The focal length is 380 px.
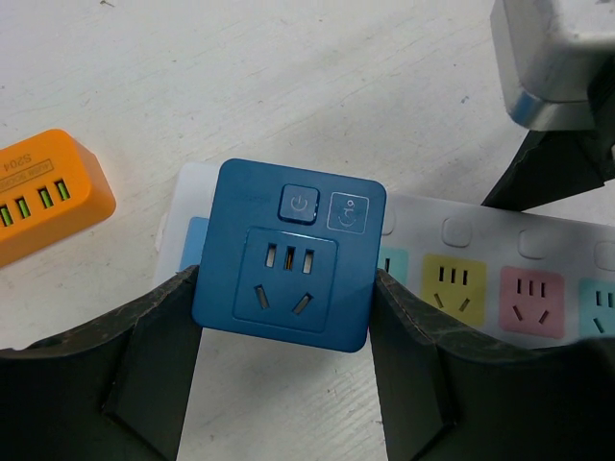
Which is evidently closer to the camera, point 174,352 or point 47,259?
point 174,352

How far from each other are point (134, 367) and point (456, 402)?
0.07 metres

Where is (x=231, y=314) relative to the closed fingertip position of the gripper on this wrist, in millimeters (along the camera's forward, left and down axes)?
(-24, 18, 10)

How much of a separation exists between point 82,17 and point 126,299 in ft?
0.65

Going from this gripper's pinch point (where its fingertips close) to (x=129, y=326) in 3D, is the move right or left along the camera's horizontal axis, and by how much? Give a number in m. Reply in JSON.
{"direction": "left", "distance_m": 0.034}

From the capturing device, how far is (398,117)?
255 mm

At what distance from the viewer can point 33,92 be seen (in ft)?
0.80

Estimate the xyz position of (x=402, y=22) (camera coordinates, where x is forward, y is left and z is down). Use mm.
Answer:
(271, -74, -153)

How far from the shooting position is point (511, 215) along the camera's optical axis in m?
0.21

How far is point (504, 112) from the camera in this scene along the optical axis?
0.26 m

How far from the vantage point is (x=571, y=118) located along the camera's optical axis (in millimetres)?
79

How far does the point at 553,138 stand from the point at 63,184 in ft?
0.80

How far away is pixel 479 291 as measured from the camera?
0.20 metres

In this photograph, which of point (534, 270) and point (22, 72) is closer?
point (534, 270)

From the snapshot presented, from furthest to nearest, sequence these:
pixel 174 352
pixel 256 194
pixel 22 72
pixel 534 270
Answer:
pixel 22 72, pixel 534 270, pixel 256 194, pixel 174 352

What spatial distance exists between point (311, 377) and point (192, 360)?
0.11m

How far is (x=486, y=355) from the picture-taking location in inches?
2.53

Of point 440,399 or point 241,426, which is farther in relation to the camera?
point 241,426

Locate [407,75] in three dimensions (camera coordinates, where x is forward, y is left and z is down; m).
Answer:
(0.262, -0.075, -0.111)

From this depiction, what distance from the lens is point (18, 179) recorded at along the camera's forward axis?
0.20 meters

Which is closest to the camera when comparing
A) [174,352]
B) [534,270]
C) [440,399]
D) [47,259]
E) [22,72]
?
[440,399]

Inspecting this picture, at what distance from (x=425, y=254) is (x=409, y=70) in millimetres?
139

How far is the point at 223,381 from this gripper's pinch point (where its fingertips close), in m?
0.10

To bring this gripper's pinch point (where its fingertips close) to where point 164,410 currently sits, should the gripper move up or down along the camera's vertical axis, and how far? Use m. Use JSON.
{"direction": "down", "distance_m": 0.032}

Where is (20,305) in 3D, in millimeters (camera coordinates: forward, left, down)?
(217, 162, 42)

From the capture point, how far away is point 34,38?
252 mm

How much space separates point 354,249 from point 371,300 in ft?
0.06
